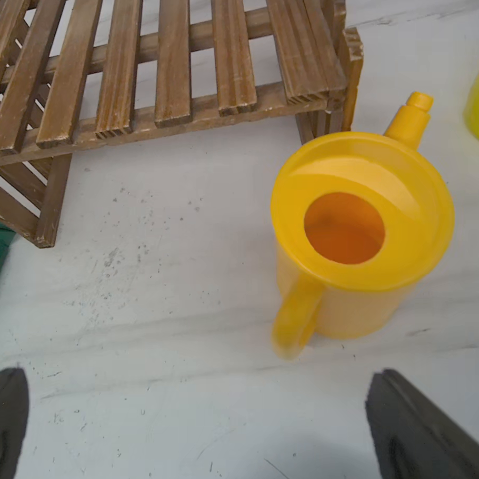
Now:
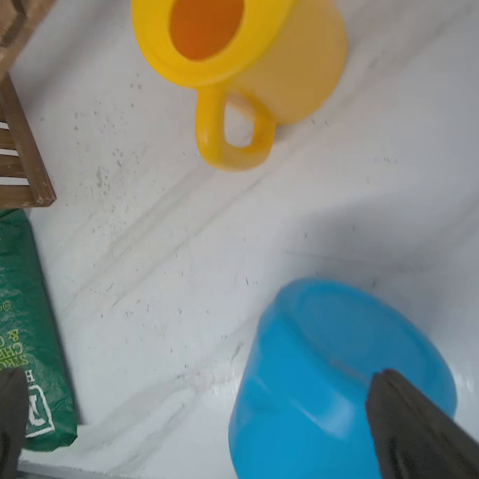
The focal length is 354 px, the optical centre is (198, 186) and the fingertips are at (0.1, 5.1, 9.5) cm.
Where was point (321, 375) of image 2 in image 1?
out of view
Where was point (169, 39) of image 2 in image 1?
[303, 221]
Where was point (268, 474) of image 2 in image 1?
out of view
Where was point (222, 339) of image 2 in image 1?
out of view
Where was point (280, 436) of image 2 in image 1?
out of view
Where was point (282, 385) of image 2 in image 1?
out of view
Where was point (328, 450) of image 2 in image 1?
out of view
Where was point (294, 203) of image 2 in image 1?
[296, 413]
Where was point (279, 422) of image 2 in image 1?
out of view
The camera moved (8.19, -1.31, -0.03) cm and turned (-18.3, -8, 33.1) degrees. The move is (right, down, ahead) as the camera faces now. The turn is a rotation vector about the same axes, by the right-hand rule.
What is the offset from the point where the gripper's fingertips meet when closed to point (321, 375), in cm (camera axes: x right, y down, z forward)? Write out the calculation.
Match in image 1: out of view, so can't triangulate
Estimated depth: about 15.7 cm
Right of the camera: about 5.5 cm
Down from the camera: about 7.9 cm
Offset = (right, down, depth) - fingertips = (5.5, 7.9, 15.7) - (0.1, 5.1, 9.5) = (5.4, 2.8, 6.2) cm
Between the fingers? no
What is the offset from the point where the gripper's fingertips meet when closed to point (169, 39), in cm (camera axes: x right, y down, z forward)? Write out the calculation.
Match in image 1: (303, 221)
Lens distortion: small
Corrected for the turn = (303, 221) rotated by (18.3, 8, -33.1) degrees = (332, 26)
Shift in x = 332 - 169 = 163 px
Pixels from centre = 332 - 198 = 134 px
Depth = (focal length * move right - pixels from centre * move ahead) / shift = (354 * 8.19 - 134 * (-0.03)) / 163 = (2899.26 - (-4.02)) / 163 = 2903.28 / 163 = 17.8 cm
Right of the camera: about -1.4 cm
Down from the camera: about -6.9 cm
Offset = (right, down, depth) - fingertips = (-1.4, -6.9, 17.8) - (0.1, 5.1, 9.5) = (-1.5, -12.0, 8.3) cm
Between the fingers? no
